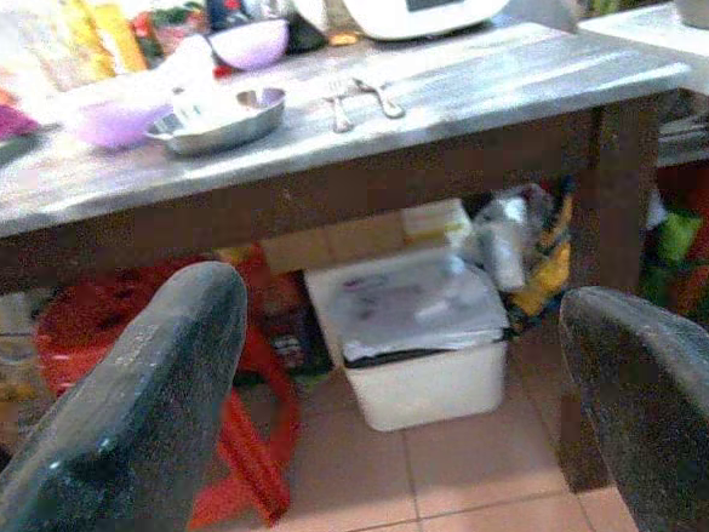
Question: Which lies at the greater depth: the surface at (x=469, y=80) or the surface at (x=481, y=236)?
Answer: The surface at (x=481, y=236) lies farther out.

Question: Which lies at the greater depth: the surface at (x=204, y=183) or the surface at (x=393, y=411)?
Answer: The surface at (x=393, y=411) lies farther out.

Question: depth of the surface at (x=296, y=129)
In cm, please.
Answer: I'd say 51.7 cm.

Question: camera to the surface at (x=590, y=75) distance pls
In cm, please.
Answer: Looks like 47.4 cm.

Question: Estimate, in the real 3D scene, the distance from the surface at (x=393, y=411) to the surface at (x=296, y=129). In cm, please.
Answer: My estimate is 69.0 cm.

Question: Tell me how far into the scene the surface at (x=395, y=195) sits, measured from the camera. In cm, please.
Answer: The surface at (x=395, y=195) sits about 51.5 cm away.

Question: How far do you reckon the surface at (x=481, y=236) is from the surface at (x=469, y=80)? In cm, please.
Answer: Approximately 53.9 cm.

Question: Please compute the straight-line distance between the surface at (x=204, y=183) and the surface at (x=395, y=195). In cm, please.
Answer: Approximately 19.0 cm.

